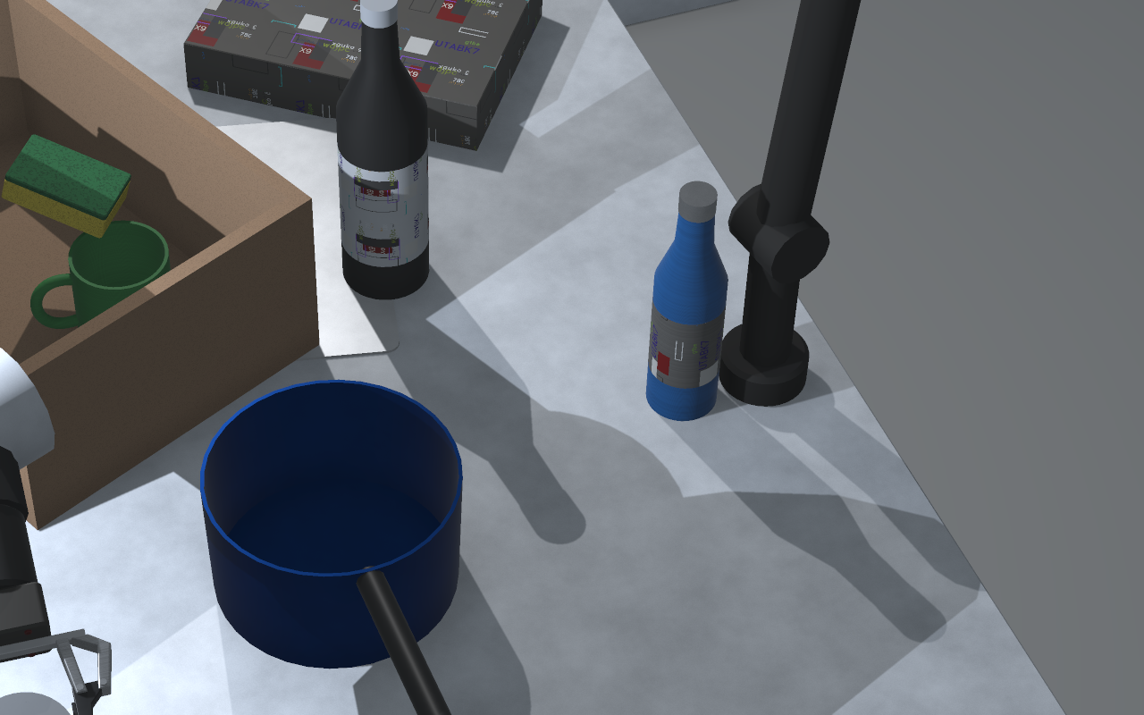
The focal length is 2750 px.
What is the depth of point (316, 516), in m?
2.21
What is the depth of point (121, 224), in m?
2.32
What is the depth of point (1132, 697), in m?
3.17
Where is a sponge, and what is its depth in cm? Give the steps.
Position in the image: (66, 186)
Edges: (13, 163), (119, 208)
Span in pixels = sqrt((119 - 13)**2 + (208 - 163)**2) = 115 px
Real span ~ 9.6 cm
Distance from the camera = focal length * real span / span in pixels = 2750 * 9.6 / 115 = 229.6 cm
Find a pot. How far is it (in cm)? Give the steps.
Position in the image: (336, 514)
Edges: (323, 667), (335, 380)
Span in pixels = sqrt((335 - 323)**2 + (667 - 380)**2) = 287 px
Real span ~ 22.8 cm
Distance from the camera = focal length * real span / span in pixels = 2750 * 22.8 / 287 = 218.5 cm
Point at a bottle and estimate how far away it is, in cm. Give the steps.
Position in the image: (382, 165)
Edges: (337, 150), (427, 149)
Span in pixels = sqrt((427 - 337)**2 + (150 - 149)**2) = 90 px
Real span ~ 7.5 cm
Distance from the camera = focal length * real span / span in pixels = 2750 * 7.5 / 90 = 229.2 cm
